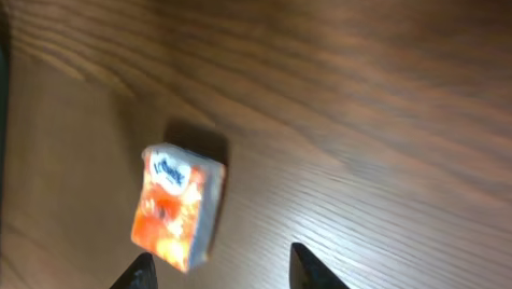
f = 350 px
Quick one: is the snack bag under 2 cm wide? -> nope
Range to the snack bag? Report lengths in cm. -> It's 21.9 cm away.
